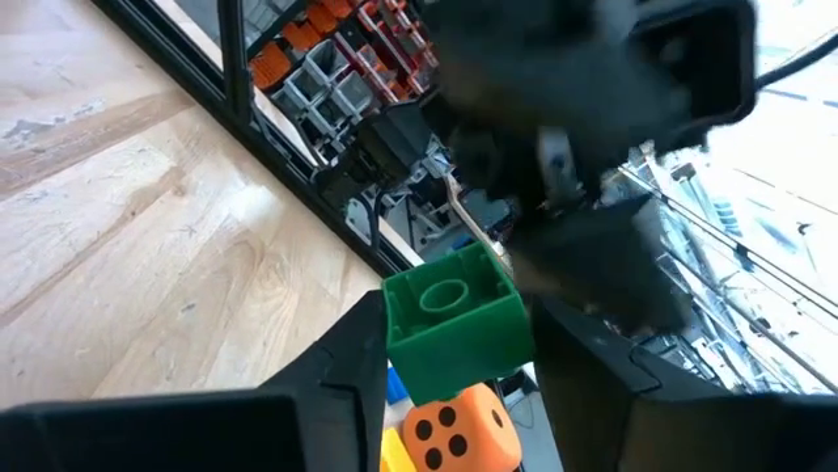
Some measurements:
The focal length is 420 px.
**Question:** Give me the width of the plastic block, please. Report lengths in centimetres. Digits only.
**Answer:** 3.2

